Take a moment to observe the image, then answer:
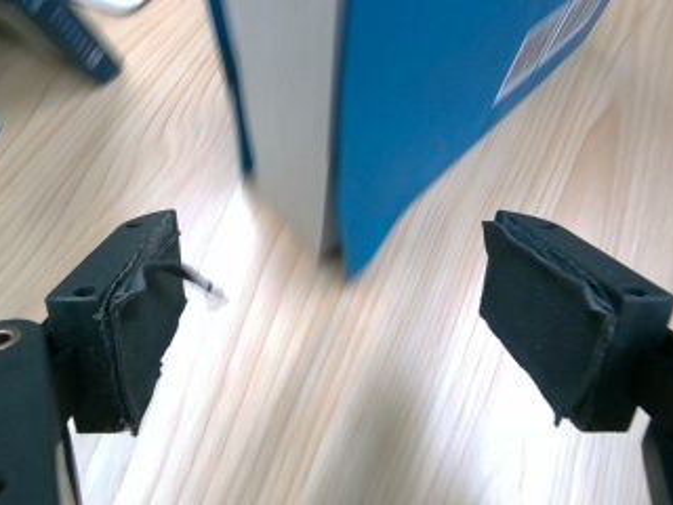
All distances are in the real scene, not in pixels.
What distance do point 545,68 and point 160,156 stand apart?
162 mm

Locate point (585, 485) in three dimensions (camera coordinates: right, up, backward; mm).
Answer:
(65, -61, -123)

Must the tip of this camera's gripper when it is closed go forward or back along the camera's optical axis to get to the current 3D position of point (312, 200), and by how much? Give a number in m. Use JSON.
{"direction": "forward", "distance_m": 0.021}

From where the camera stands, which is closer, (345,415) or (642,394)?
(642,394)

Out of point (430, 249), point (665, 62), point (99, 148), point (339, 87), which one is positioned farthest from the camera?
point (665, 62)

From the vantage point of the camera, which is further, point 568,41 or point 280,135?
point 568,41

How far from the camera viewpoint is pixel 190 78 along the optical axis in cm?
20.3

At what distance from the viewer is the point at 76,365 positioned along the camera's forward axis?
69mm

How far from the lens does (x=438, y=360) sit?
0.456ft

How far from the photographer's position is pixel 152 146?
0.596 feet

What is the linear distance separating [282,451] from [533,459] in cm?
6.8

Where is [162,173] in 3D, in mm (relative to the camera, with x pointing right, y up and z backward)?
(-68, 31, -175)

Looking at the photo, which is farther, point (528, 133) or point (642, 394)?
point (528, 133)

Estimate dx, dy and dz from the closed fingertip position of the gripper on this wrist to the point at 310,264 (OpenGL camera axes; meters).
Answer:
(-0.011, -0.002, -0.043)

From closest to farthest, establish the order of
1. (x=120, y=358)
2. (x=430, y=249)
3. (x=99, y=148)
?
(x=120, y=358)
(x=430, y=249)
(x=99, y=148)

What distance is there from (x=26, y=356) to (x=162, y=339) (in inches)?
1.17

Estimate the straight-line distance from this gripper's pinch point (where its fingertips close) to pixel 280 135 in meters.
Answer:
0.041

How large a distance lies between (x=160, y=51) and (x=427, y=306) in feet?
0.568

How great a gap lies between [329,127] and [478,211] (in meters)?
0.084

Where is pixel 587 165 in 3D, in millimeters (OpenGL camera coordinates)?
(95, 33, -179)

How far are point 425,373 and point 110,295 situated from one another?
0.314ft

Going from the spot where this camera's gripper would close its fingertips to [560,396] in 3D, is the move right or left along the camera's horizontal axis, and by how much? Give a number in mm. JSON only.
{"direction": "right", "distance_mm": 37}

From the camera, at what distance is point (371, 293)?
0.491ft

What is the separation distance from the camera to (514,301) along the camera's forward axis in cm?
9.4

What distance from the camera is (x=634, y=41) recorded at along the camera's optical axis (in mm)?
218

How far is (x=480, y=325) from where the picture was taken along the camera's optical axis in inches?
5.71

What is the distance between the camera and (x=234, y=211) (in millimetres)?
166
